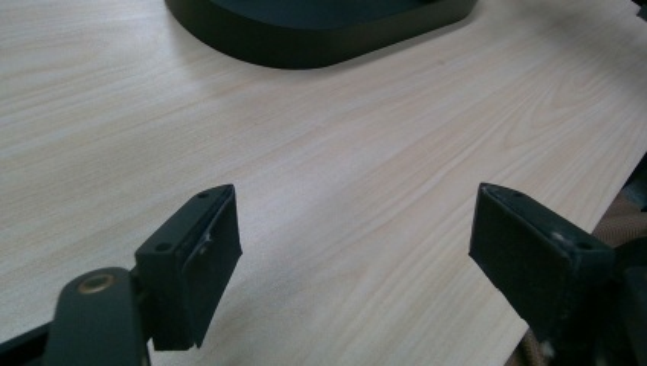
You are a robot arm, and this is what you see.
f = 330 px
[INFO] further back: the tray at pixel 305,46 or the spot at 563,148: spot at 563,148
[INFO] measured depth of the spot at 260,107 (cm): 18.6
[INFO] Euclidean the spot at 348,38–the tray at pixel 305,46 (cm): 3.1
